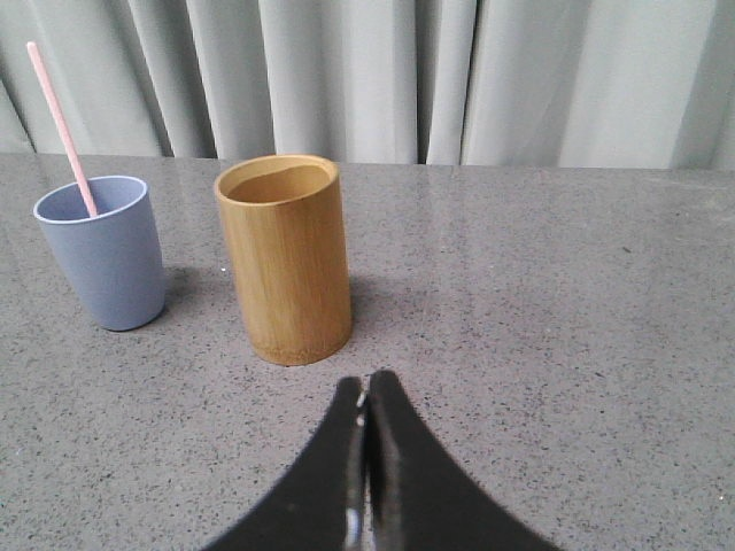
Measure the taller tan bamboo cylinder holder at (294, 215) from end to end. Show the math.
Real size ≈ 14.8 cm
Endpoints: (274, 155), (294, 364)
Size in pixels = √((294 − 274)² + (364 − 155)²) = 210 px
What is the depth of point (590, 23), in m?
0.62
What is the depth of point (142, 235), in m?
0.42
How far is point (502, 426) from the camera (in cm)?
34.5
